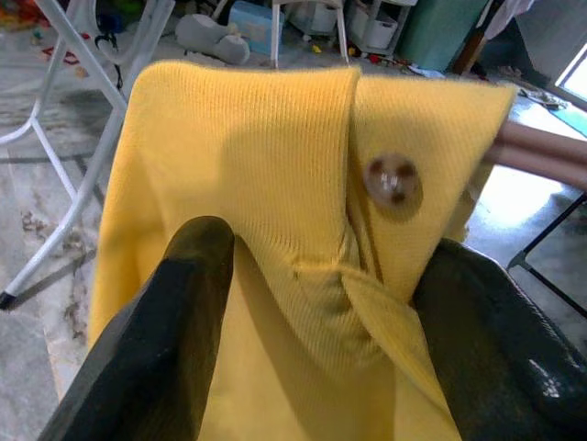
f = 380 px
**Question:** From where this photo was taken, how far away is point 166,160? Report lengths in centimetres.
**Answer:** 10.0cm

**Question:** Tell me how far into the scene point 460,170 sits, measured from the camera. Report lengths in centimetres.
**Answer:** 7.2cm

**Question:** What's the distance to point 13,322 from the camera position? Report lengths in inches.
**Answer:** 29.1in

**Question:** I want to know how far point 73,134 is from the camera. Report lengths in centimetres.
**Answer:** 113.2cm

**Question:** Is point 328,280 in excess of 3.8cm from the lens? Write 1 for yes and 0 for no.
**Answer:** 1

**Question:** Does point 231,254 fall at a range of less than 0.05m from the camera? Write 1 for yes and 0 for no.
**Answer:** 0

